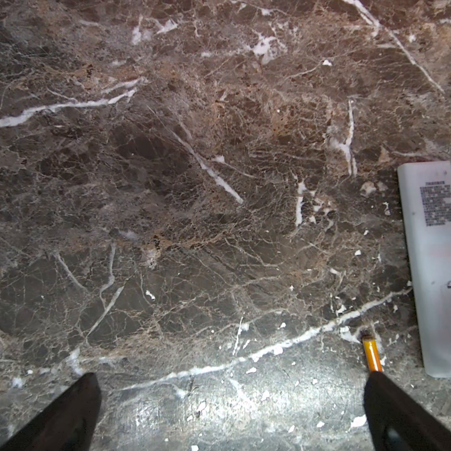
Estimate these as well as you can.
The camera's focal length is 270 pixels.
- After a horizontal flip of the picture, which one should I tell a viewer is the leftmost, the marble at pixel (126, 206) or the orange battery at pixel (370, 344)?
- The orange battery.
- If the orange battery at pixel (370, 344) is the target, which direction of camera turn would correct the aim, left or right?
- Right.
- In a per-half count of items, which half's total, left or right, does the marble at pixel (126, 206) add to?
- Left.
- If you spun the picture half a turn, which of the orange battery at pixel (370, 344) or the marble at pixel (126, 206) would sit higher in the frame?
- The orange battery.
